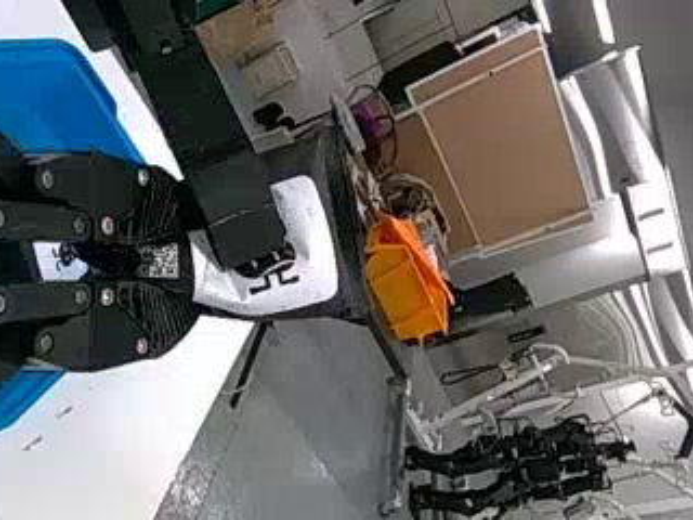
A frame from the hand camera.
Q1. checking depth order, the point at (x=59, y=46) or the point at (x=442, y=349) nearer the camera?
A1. the point at (x=59, y=46)

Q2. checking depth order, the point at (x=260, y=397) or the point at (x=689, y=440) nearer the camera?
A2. the point at (x=260, y=397)

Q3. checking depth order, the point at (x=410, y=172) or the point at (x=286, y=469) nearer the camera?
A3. the point at (x=286, y=469)

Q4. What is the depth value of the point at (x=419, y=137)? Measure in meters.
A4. 3.50 meters

